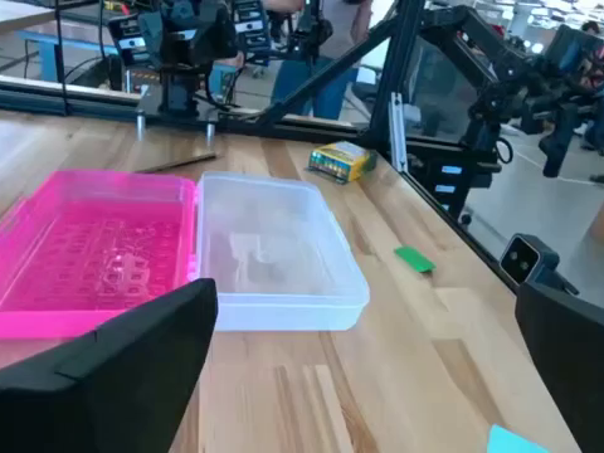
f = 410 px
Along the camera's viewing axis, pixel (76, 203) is 16.9 in out.
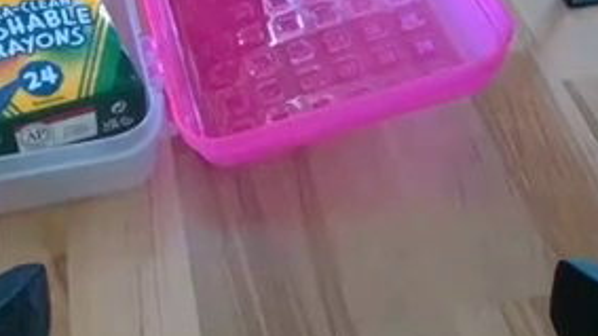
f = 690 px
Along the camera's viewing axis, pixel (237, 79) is 11.9 in out.
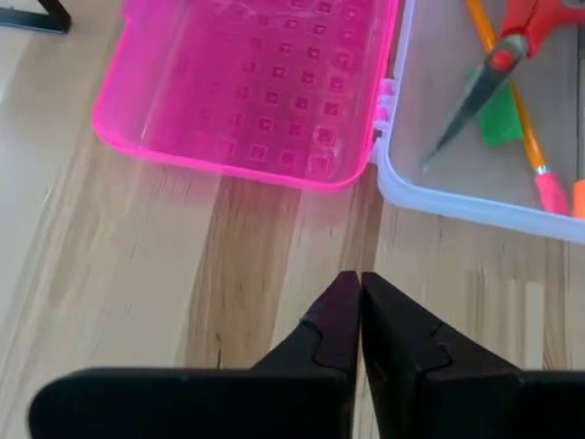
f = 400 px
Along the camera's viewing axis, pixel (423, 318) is 2.9 in out.
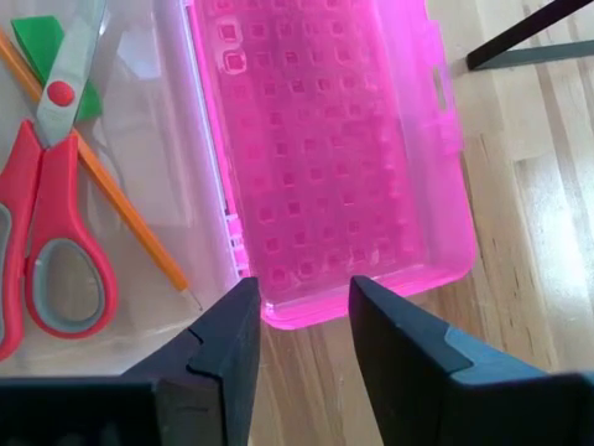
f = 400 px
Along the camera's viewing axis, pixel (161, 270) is 7.8 in out.
